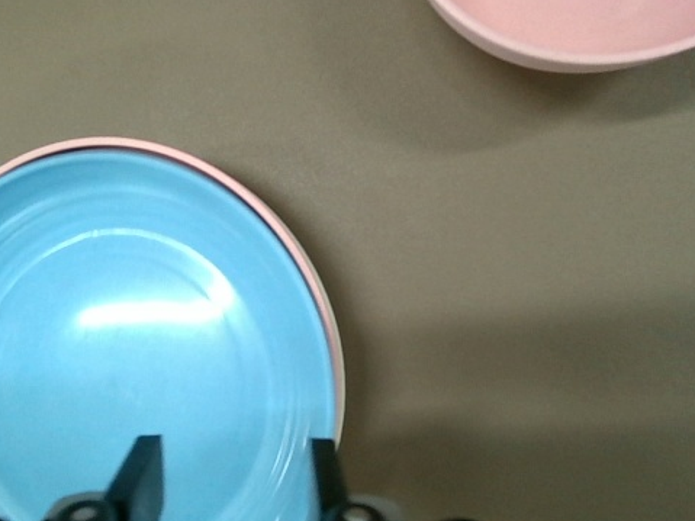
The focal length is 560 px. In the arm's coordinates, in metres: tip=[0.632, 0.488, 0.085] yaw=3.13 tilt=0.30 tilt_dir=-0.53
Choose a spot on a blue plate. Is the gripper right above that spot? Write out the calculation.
Blue plate: at (105, 299)
Spot straight below the gripper: (288, 418)
Gap right in the picture: about -0.085 m
Gap up in the picture: about 0.049 m
Picture right, in the arm's axes = (cos(yaw), sin(yaw)) = (cos(3.13), sin(3.13)) = (-1.000, 0.012)
Picture up, in the arm's axes = (-sin(yaw), cos(yaw)) = (-0.012, -1.000)
Move = gap right * picture right + gap up * picture up = -0.085 * (-1.000, 0.012) + 0.049 * (-0.012, -1.000) = (0.084, -0.050) m
New position = tip + move = (0.632, 0.488) + (0.084, -0.050) = (0.716, 0.438) m
Length of the move = sqrt(0.084^2 + (-0.050)^2) = 0.098 m
Lined up (within 0.02 m)? 0.098 >= 0.02, so no
